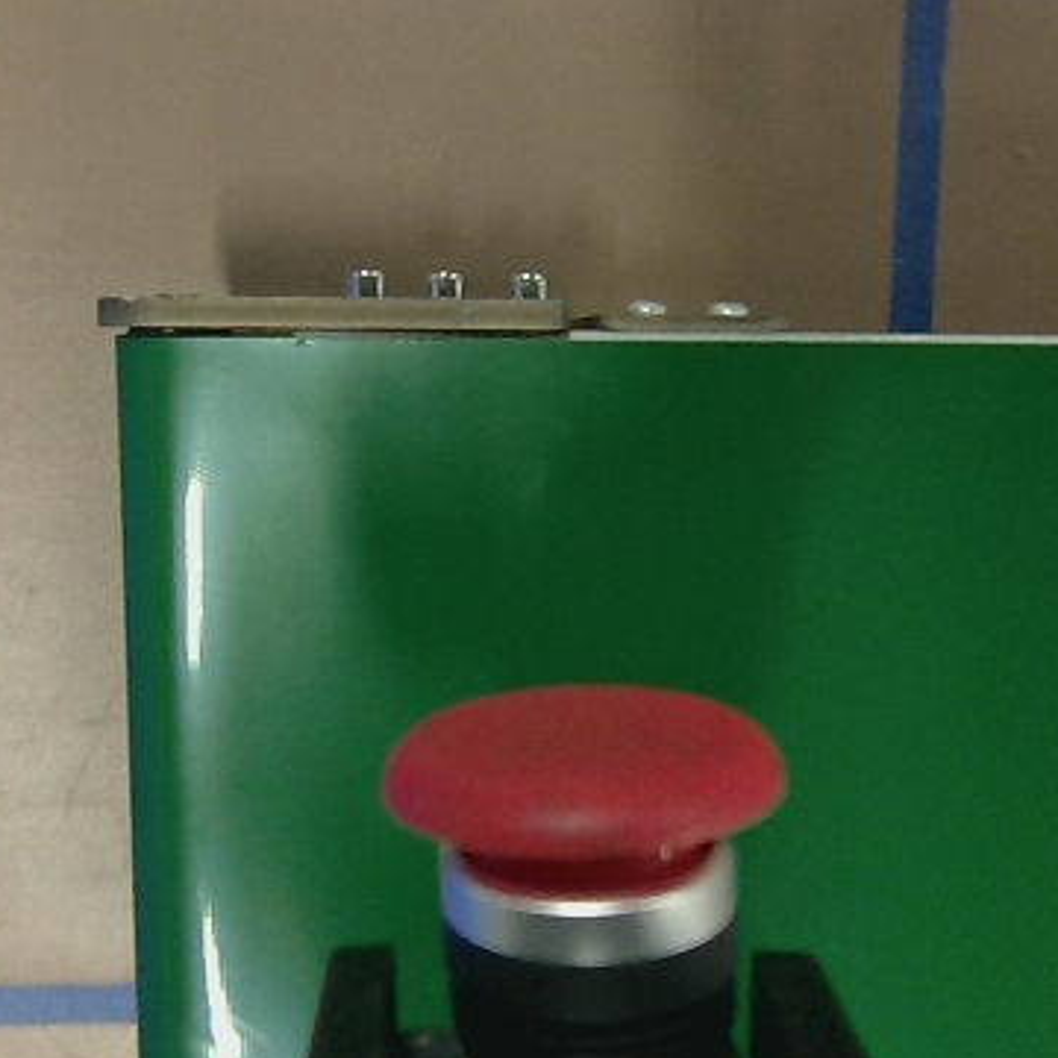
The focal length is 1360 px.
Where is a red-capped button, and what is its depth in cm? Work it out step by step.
Location: (548, 771)
Endpoints: (389, 774), (783, 774)
Apparent size = 783 - 389 = 394 px
Physical size ≈ 3.7 cm
Depth = focal length × physical size / apparent size = 1360 × 3.7 / 394 = 12.8 cm
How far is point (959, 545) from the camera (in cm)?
24.8
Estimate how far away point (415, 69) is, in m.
0.30
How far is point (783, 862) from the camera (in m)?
0.26
